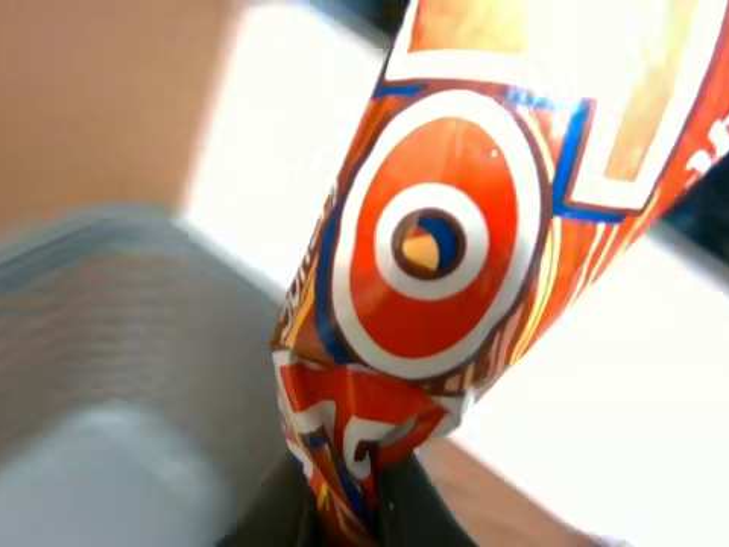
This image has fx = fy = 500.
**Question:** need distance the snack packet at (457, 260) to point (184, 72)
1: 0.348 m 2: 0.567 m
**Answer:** 2: 0.567 m

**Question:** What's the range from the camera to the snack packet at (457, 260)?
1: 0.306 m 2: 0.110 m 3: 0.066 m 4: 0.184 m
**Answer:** 3: 0.066 m

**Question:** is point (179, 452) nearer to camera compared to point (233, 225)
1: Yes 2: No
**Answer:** 1: Yes

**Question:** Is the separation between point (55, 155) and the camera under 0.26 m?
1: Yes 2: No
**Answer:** 2: No

